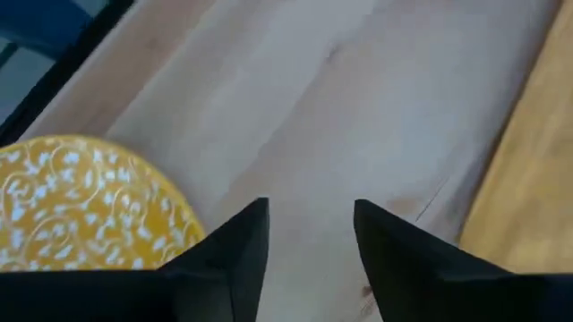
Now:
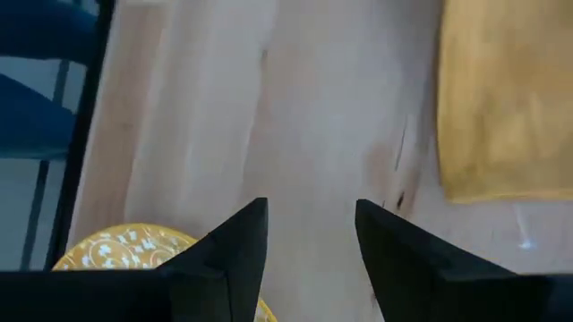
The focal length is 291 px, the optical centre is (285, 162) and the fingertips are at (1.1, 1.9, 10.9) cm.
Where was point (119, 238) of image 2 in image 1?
[95, 153]
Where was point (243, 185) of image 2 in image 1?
[244, 175]
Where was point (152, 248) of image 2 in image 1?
[126, 180]
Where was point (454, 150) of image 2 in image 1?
[479, 237]
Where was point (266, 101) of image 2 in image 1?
[309, 101]
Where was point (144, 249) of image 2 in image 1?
[116, 178]
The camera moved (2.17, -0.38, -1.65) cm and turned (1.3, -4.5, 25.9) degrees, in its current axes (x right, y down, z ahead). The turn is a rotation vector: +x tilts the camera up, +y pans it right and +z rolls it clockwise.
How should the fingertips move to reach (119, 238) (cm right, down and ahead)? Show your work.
Match in image 1: (95, 153)
Lens distortion: small
Corrected for the turn = (95, 153) rotated by (-1.3, 4.5, -25.9) degrees = (141, 235)
Shift in x = 141 - 119 = 22 px
Pixels from centre = 141 - 285 = -144 px
Depth = (focal length × move right - pixels from centre × move ahead) / shift = (291 × 2.17 - (-144) × (-1.65)) / 22 = (631.47 - 237.6) / 22 = 393.87 / 22 = 17.9 cm
Right of the camera = (x - centre x) × depth / focal length = (119 - 285) × 17.9 / 291 = -10.2 cm
Down from the camera = (y - centre y) × depth / focal length = (238 - 162) × 17.9 / 291 = 4.7 cm
Offset = (right, down, depth) - fingertips = (-10.2, 4.7, 17.9) - (1.1, 1.9, 10.9) = (-11.3, 2.8, 7.0) cm
Is that point where the fingertips would close? no
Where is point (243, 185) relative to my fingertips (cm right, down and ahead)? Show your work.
Match in image 1: (244, 175)
Lens distortion: small
Corrected for the turn = (244, 175) rotated by (-1.3, 4.5, -25.9) degrees = (277, 193)
Shift in x = 277 - 243 = 34 px
Pixels from centre = 277 - 285 = -8 px
Depth = (focal length × move right - pixels from centre × move ahead) / shift = (291 × 2.17 - (-8) × (-1.65)) / 34 = (631.47 - 13.2) / 34 = 618.27 / 34 = 18.2 cm
Right of the camera = (x - centre x) × depth / focal length = (243 - 285) × 18.2 / 291 = -2.6 cm
Down from the camera = (y - centre y) × depth / focal length = (185 - 162) × 18.2 / 291 = 1.4 cm
Offset = (right, down, depth) - fingertips = (-2.6, 1.4, 18.2) - (1.1, 1.9, 10.9) = (-3.7, -0.5, 7.3) cm
Is that point where the fingertips would close? no
